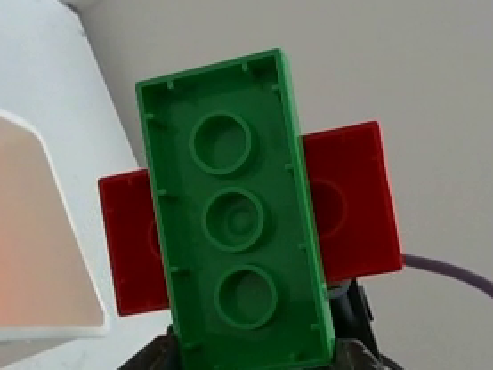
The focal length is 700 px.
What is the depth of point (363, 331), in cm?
30.7
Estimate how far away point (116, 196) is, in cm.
16.1
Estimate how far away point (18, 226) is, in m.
0.422
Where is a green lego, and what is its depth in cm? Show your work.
Pixel: (246, 283)
Edges: (159, 230), (310, 205)
Size in pixels = √((310 − 159)² + (230 − 205)²) = 153 px
Physical size ≈ 3.3 cm
Depth = focal length × physical size / size in pixels = 700 × 3.3 / 153 = 15.1 cm
